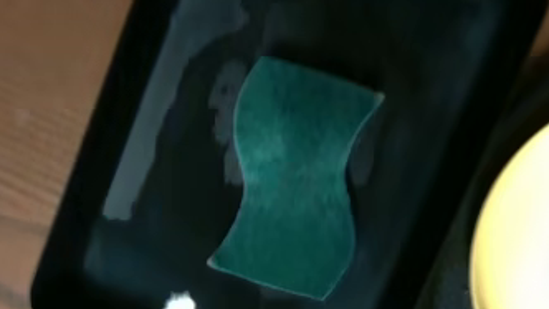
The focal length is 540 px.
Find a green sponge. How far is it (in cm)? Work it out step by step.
Position in the image: (303, 111)
Edges: (275, 288), (314, 72)
Size in pixels = sqrt((314 - 275)**2 + (288 - 72)**2) = 219 px
Physical size ~ 11.3 cm
Distance = focal length * physical size / size in pixels = 540 * 11.3 / 219 = 27.9 cm
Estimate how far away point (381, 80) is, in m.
0.300
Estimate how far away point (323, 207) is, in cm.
28.2
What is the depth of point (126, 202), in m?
0.305
